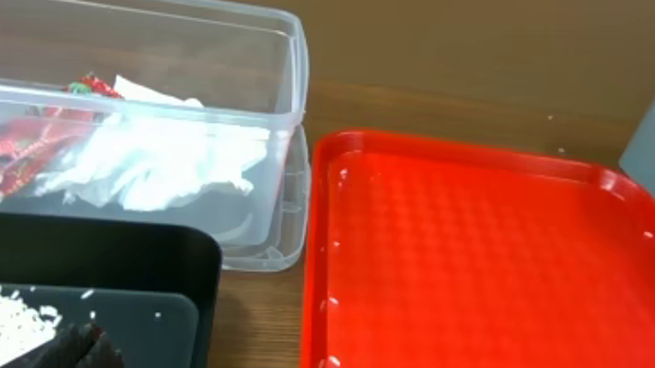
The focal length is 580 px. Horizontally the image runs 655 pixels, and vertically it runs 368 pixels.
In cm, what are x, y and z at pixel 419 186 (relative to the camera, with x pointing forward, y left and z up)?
(46.4, -7.5, -0.2)

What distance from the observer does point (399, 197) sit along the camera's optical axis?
0.45m

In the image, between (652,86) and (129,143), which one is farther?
(652,86)

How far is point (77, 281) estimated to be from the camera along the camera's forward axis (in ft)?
1.07

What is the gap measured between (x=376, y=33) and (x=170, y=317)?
1.244ft

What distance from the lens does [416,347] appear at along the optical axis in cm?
32.5

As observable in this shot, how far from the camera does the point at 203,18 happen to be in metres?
0.45

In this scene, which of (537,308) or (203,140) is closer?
(203,140)

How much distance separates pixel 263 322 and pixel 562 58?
0.47m

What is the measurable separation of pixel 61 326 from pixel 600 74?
0.58 meters

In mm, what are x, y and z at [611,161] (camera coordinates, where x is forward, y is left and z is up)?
(561, -290, 22)

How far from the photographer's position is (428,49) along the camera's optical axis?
1.987ft

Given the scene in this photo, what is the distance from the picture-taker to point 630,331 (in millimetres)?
357

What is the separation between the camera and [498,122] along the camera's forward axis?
596 mm

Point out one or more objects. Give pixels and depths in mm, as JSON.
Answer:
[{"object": "tub", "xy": [255, 40], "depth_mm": 454}, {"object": "red tray", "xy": [505, 309], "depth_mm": 359}]

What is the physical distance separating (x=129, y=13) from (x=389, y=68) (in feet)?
0.90

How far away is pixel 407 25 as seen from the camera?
59.1 cm

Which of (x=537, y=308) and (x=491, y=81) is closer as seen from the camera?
(x=537, y=308)
